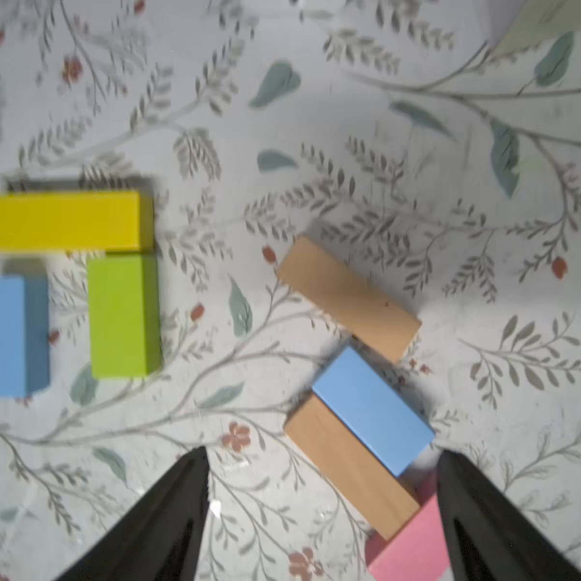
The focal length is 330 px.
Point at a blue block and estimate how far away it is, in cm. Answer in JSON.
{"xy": [355, 392], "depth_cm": 16.6}
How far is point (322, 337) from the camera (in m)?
0.181
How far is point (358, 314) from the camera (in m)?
0.166
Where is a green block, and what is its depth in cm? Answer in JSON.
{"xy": [122, 275], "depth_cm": 17.0}
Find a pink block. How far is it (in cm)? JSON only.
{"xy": [413, 558], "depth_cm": 16.6}
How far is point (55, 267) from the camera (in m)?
0.187
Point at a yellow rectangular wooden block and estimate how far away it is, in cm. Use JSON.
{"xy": [48, 221], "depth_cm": 17.2}
